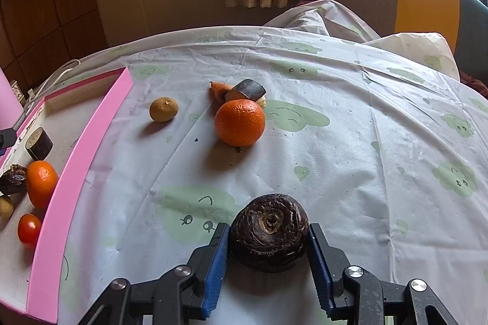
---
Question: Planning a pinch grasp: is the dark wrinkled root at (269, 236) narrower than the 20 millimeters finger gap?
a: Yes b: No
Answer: b

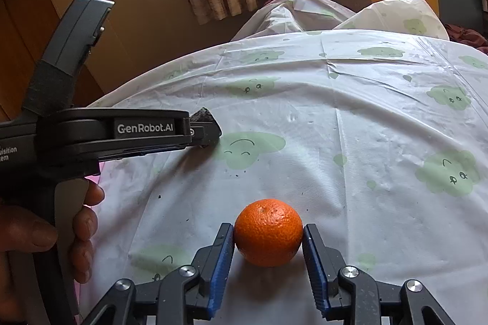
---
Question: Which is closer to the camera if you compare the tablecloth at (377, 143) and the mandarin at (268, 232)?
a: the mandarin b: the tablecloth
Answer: a

